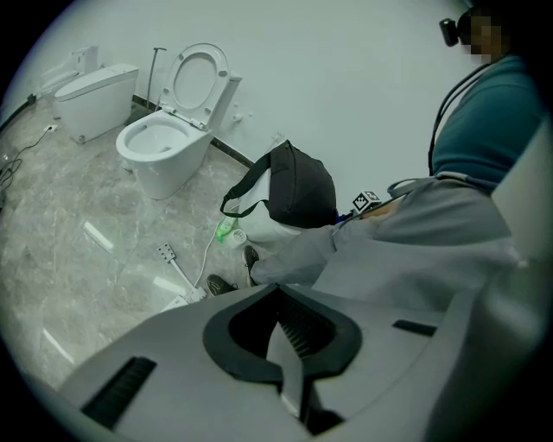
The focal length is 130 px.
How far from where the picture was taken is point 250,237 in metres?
0.866

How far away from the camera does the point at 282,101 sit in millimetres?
745

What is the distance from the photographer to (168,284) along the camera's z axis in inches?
21.26

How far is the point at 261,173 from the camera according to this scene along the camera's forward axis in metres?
0.603

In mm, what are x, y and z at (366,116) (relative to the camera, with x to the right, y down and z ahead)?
(671, -771, 666)

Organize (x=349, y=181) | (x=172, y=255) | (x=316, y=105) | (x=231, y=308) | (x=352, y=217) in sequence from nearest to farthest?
1. (x=231, y=308)
2. (x=352, y=217)
3. (x=172, y=255)
4. (x=316, y=105)
5. (x=349, y=181)

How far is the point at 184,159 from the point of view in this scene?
1.908ft

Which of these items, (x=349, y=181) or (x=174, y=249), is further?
(x=349, y=181)

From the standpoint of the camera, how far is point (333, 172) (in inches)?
43.21

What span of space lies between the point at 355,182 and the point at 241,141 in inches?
44.55

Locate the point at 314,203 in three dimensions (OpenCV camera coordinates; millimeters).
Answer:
(155, -73, 477)

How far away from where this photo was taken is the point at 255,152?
111.1 centimetres

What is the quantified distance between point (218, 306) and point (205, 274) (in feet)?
2.447

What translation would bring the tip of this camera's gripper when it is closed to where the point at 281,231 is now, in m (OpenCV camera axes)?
(0.025, -0.012, 0.466)

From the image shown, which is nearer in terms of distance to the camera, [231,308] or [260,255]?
[231,308]

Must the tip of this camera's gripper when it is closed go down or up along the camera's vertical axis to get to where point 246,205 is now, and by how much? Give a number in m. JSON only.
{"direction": "up", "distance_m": 0.145}

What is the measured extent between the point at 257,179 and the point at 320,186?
0.971ft

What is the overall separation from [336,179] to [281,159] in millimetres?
865

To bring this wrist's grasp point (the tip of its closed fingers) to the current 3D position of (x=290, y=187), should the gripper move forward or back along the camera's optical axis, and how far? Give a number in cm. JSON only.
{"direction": "forward", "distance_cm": 33.9}

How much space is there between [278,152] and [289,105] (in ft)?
1.973

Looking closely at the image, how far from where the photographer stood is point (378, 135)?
73.2cm

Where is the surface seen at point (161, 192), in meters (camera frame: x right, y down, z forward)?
(-0.668, -0.177, 0.624)

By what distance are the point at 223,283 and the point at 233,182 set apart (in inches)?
31.68

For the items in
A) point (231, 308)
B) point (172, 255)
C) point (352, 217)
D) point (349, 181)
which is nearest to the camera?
point (231, 308)

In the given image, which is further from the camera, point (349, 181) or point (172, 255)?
point (349, 181)

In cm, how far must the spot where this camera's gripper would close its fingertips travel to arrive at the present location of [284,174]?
43.8

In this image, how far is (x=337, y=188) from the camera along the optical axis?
1.214m
